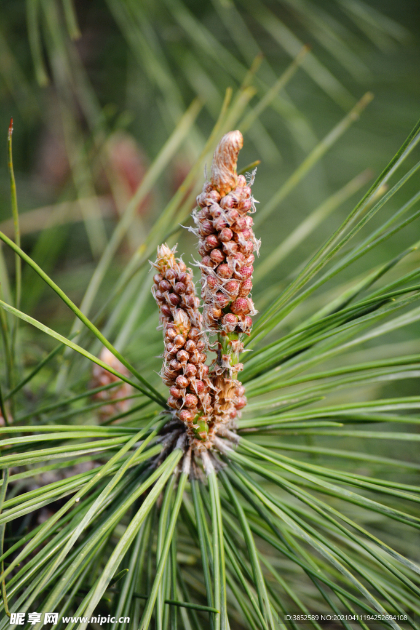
* **the brown pollen cone located at 226,272 aperture needed:** 0.013 m.
* **the reddish cone cluster located at 220,305 real width:** 0.026 m.
* **est. length of the reddish cone cluster located at 220,305:** 0.083 m.
* **the brown pollen cone located at 226,272 to the brown bud located at 226,162 straight line:** 0.026 m.
* **the brown pollen cone located at 226,272 span:** 0.073 m.
* **the brown bud located at 226,162 length:** 0.015 m.
